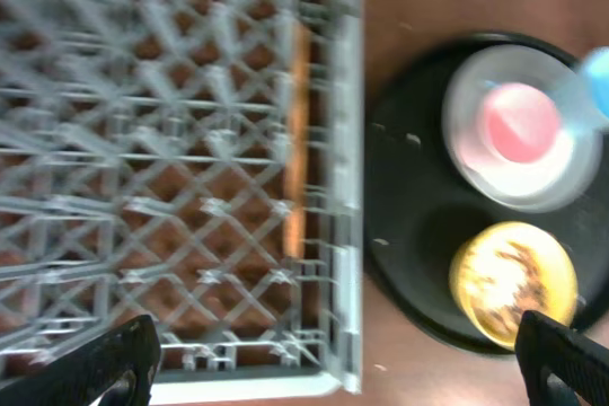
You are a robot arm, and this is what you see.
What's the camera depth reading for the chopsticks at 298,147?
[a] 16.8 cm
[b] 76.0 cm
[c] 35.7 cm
c
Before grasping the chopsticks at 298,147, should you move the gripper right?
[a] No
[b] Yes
a
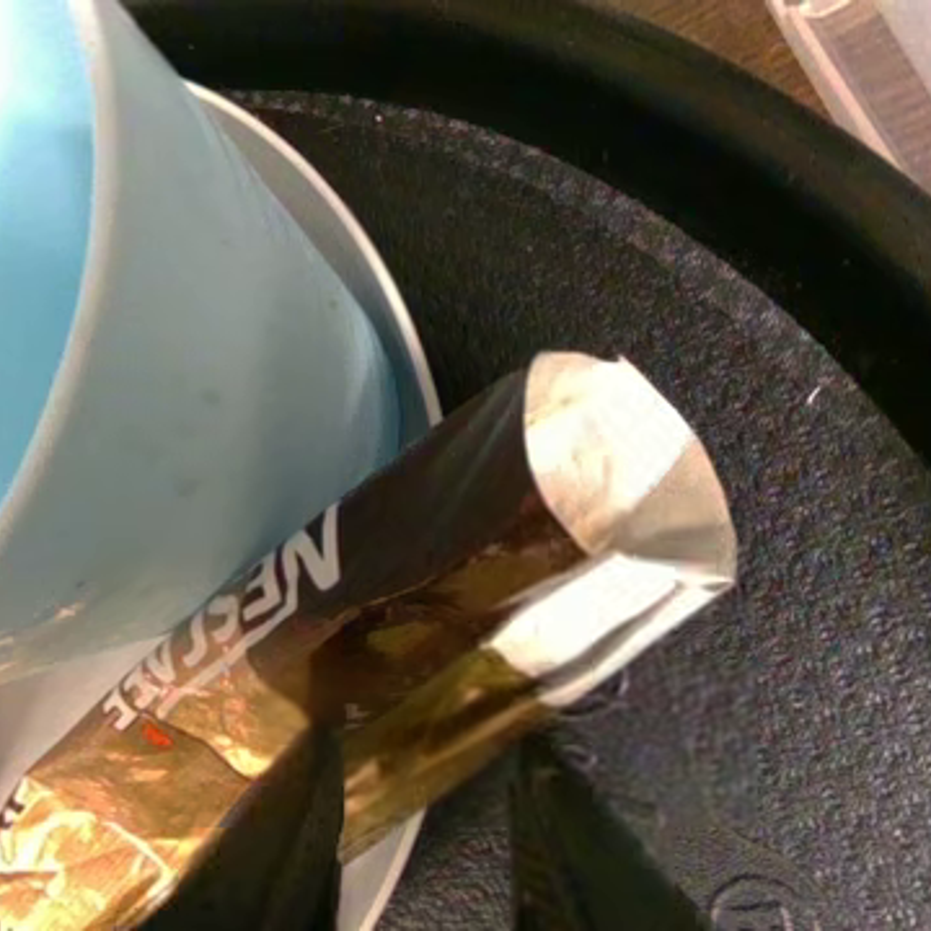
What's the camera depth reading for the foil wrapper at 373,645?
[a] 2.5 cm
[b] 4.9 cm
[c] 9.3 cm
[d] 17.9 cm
c
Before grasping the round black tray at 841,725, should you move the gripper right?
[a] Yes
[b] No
a
